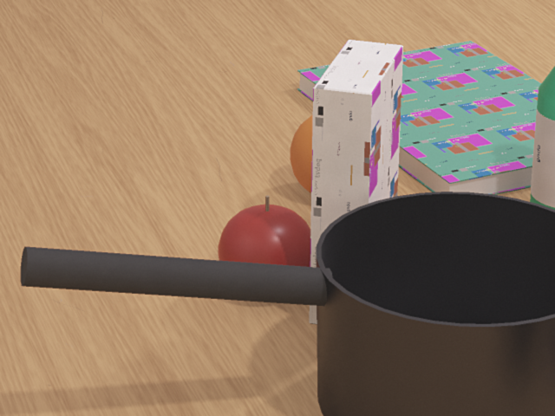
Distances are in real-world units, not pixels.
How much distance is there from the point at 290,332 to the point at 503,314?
0.438 feet

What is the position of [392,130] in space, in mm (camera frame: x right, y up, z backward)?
(73, 49, -1169)

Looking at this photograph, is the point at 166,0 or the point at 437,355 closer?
the point at 437,355

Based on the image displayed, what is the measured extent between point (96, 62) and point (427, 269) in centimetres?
53.2

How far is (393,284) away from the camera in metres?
1.142

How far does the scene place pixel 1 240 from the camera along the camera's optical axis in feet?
4.187

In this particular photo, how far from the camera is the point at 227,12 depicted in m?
1.706

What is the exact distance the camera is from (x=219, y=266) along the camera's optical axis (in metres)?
1.014

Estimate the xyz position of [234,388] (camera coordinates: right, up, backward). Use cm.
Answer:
(-2.6, -10.8, -110.0)

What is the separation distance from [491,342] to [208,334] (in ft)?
0.779

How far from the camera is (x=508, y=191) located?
1.354 meters

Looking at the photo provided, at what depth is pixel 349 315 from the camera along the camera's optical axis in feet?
3.316

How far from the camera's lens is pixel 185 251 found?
1.263 metres

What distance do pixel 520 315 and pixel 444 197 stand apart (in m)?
0.090

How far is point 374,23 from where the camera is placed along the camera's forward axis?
5.517 feet

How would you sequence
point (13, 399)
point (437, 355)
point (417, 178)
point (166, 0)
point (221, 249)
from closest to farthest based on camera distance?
point (437, 355) → point (13, 399) → point (221, 249) → point (417, 178) → point (166, 0)

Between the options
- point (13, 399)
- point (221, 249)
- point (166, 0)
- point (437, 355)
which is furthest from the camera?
point (166, 0)

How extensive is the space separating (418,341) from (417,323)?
11mm

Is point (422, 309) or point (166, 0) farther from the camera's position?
point (166, 0)

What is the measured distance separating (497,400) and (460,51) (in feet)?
2.031

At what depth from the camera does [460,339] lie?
3.214 ft

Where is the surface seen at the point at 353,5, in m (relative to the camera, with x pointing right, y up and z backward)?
(0.071, 0.190, -1.726)
